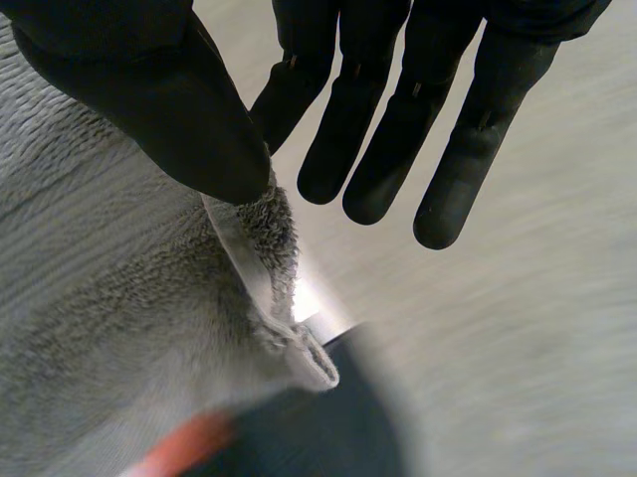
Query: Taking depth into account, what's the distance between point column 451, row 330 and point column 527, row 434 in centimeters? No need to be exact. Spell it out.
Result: Twenty centimetres.
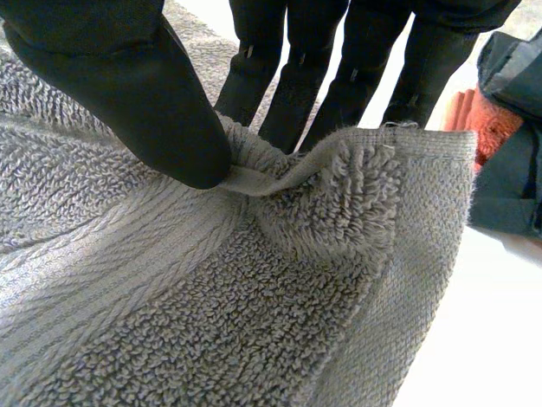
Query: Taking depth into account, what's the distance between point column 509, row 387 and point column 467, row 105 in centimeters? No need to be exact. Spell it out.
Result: Twenty-five centimetres.
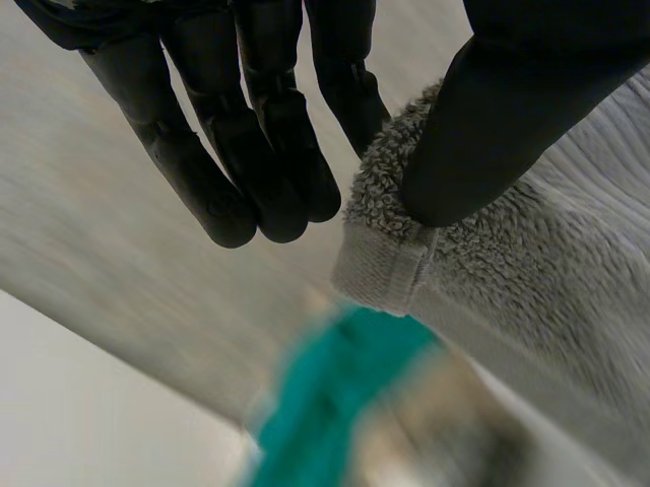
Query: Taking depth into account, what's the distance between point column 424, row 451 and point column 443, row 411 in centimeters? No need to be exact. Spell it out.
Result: Three centimetres.
